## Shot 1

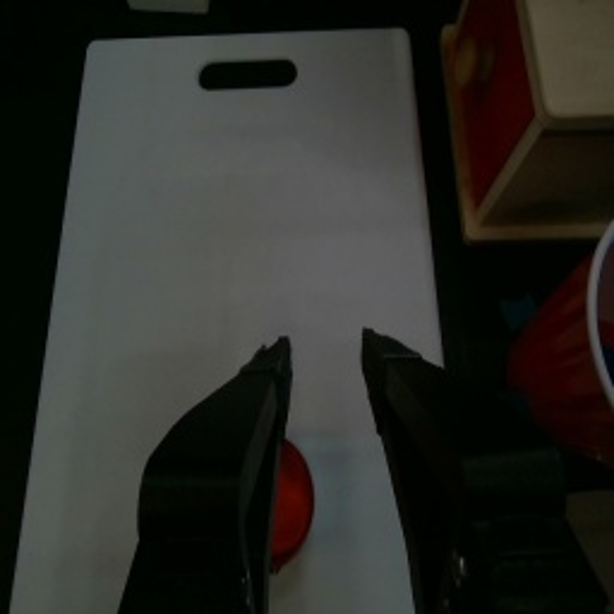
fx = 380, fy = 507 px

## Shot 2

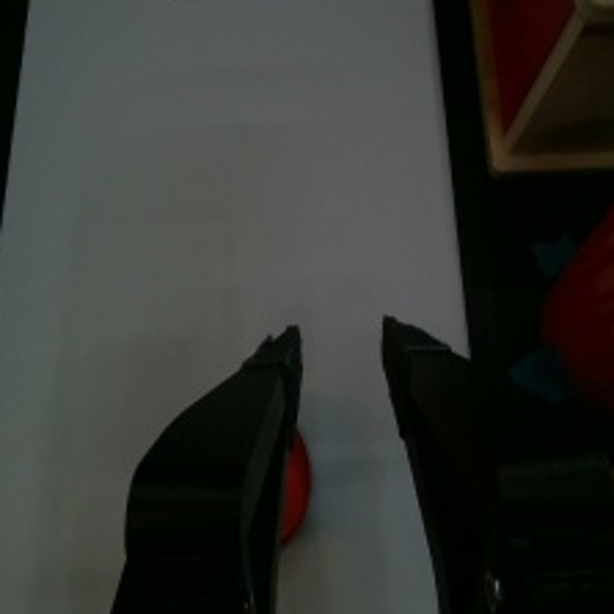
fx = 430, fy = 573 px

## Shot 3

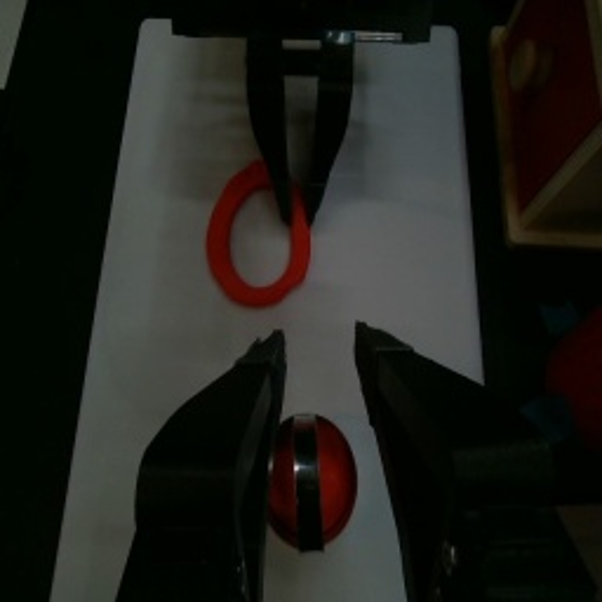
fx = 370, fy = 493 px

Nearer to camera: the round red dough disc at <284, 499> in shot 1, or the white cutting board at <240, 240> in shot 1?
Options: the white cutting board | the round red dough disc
the round red dough disc
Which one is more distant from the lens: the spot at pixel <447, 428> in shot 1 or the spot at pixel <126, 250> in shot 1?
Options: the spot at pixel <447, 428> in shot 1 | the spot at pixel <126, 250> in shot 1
the spot at pixel <126, 250> in shot 1
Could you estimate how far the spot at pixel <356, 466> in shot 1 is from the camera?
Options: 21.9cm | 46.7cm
21.9cm
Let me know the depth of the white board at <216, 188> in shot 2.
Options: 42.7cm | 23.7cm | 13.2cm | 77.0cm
23.7cm
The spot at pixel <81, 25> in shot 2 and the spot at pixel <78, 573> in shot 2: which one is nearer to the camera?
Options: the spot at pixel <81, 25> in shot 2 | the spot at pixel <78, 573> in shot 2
the spot at pixel <78, 573> in shot 2
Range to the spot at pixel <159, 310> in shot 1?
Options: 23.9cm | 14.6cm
23.9cm
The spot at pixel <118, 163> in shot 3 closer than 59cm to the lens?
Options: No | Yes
Yes
